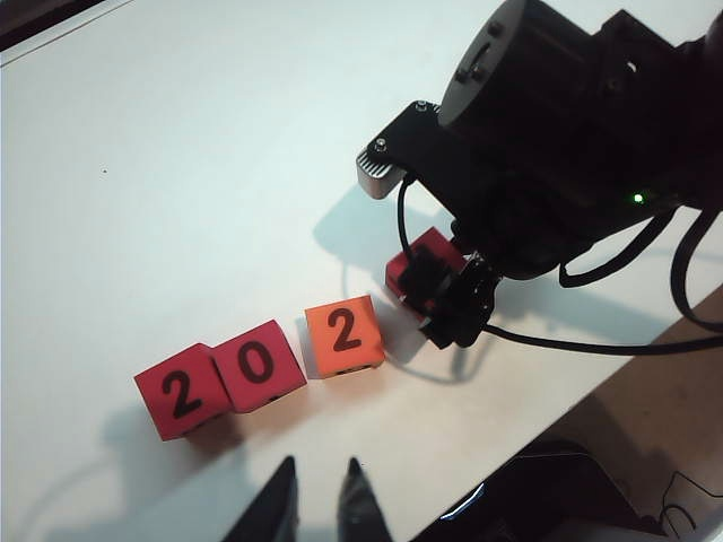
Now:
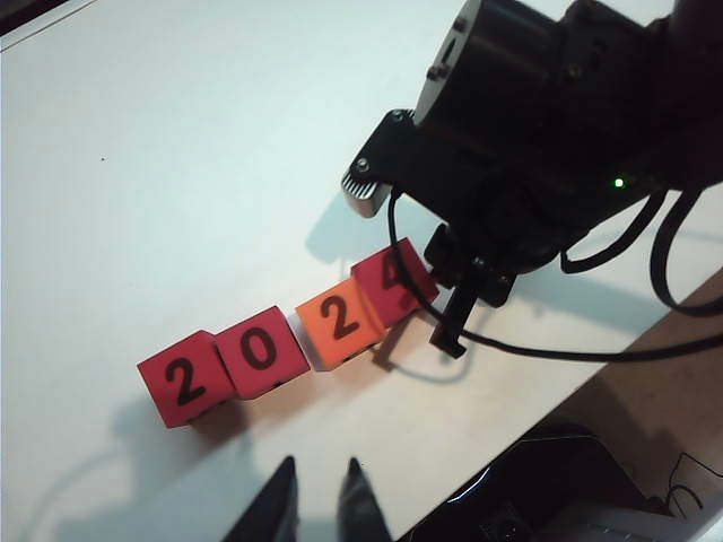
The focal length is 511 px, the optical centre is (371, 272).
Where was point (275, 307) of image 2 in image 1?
[273, 321]
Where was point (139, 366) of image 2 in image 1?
[136, 378]
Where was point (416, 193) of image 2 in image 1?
moved
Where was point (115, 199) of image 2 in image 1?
[116, 208]
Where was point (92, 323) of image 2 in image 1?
[88, 332]
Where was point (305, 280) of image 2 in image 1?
[304, 293]
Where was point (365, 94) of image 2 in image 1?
[367, 109]
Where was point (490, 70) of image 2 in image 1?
moved
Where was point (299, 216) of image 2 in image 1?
[300, 229]
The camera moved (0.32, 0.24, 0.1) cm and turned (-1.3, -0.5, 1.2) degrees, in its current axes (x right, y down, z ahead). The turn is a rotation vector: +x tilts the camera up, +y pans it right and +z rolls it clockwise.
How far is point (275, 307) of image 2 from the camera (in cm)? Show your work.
Same point in image 1: (273, 321)
Lens distortion: small
Corrected for the turn = (273, 321) rotated by (1.3, 0.5, -1.2) degrees = (279, 311)
Disparity in x = 279 - 275 = 4 px, too small to triangulate
Estimated depth ~ 37.9 cm
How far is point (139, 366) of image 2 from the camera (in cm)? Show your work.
Same point in image 1: (136, 378)
Lens distortion: small
Corrected for the turn = (136, 378) rotated by (1.3, 0.5, -1.2) degrees = (145, 370)
Disparity in x = 145 - 139 = 6 px, too small to triangulate
Estimated depth ~ 36.6 cm
